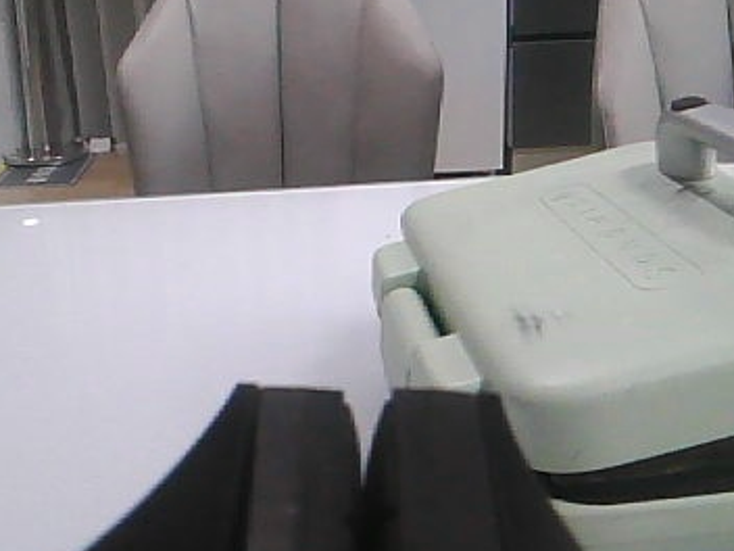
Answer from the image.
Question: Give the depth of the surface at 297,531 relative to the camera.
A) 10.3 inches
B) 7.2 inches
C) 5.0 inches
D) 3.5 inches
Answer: D)

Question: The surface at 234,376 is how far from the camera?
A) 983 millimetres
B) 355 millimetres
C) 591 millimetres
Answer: C)

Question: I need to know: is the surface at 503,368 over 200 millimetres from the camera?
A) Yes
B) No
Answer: A)

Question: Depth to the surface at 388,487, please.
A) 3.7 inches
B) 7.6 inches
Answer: A)

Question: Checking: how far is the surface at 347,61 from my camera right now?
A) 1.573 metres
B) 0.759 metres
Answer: A)

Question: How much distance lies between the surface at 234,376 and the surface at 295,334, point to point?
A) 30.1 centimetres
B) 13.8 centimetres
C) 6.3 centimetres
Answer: C)

